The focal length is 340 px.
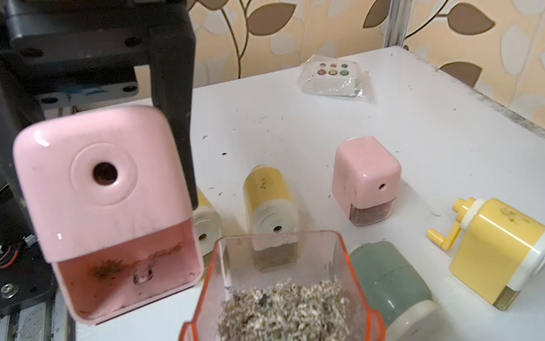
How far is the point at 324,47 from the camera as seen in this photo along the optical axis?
0.80m

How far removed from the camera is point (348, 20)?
790mm

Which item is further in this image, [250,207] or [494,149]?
[494,149]

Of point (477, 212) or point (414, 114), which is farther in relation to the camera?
point (414, 114)

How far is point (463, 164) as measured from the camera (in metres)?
0.49

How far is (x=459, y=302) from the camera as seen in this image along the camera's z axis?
0.33 meters

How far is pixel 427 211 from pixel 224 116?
35.5 cm

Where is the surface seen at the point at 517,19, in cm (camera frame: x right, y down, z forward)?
(41.3, -23.6, 56.5)

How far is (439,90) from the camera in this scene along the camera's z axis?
0.66 m

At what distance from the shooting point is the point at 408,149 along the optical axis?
20.33 inches

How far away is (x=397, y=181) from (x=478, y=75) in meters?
0.43

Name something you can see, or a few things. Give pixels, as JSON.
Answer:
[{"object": "pink sharpener", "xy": [105, 200]}]

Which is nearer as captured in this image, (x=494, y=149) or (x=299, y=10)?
(x=494, y=149)

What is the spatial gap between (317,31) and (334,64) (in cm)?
15.8

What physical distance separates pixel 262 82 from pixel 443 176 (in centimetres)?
38.2

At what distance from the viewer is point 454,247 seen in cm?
37.4

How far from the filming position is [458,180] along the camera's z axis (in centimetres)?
46.2

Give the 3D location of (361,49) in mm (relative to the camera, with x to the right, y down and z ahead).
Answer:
(223, -279, 850)
